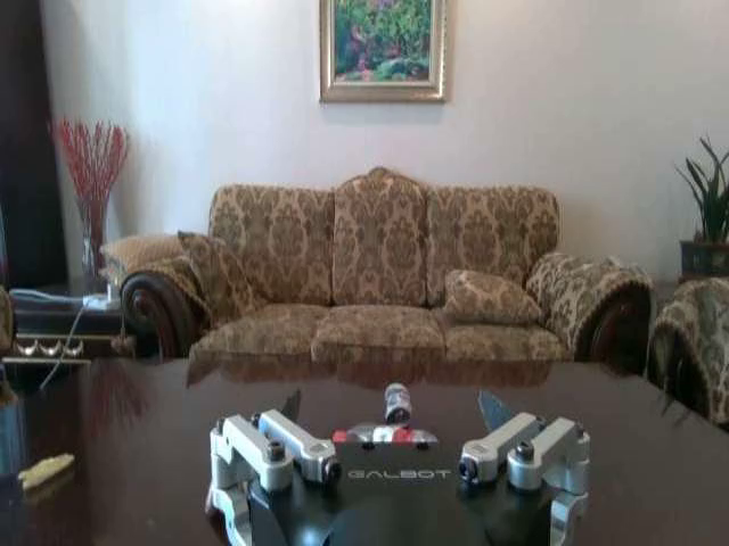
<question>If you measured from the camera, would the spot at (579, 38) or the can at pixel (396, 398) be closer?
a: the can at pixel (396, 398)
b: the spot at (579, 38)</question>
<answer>a</answer>
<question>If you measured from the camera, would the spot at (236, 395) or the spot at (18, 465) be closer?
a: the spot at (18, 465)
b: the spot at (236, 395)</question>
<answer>a</answer>
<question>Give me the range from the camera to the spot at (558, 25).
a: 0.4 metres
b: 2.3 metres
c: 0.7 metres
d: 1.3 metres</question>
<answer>b</answer>
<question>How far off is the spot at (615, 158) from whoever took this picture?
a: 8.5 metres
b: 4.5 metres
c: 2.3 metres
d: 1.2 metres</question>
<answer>c</answer>
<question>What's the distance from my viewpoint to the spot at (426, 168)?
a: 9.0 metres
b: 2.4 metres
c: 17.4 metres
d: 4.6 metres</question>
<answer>b</answer>
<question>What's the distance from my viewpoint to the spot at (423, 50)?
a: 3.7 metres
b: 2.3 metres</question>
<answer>b</answer>
